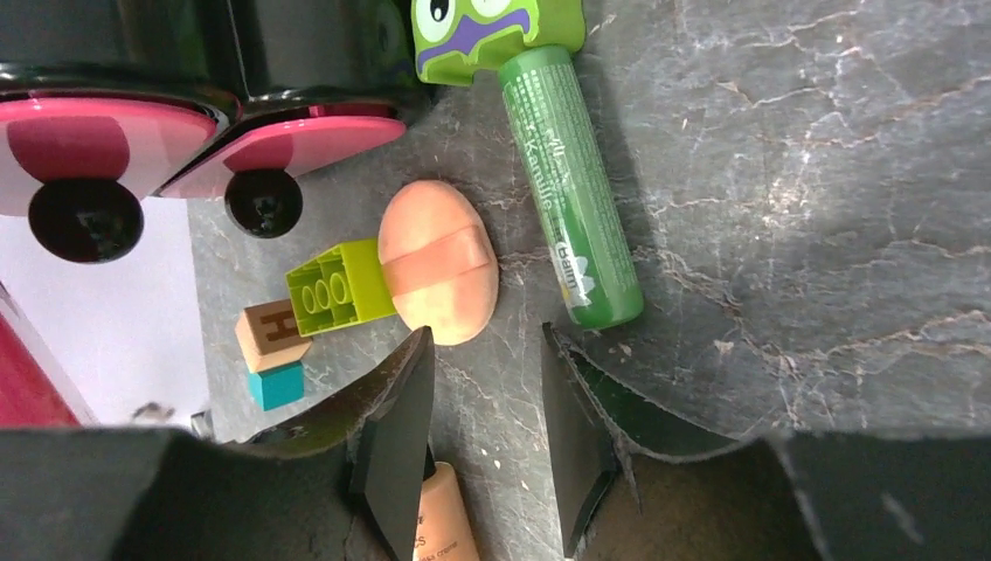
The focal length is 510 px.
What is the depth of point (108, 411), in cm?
53.8
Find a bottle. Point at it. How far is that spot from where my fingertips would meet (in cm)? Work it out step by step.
Where the fingertips would meet: at (487, 339), depth ≈ 15.0 cm
Bottle: at (541, 92), depth ≈ 11.8 cm
Forward = object depth - fingertip depth = 11.8 - 15.0 = -3.2 cm
Right of the fingertips ≈ 1.3 cm
Down from the fingertips ≈ -6.1 cm
Straight-line distance = √(forward² + right² + down²) = √((-3.2)² + 1.3² + (-6.1)²) = 7.0 cm
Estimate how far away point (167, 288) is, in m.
0.532
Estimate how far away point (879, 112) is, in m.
0.087
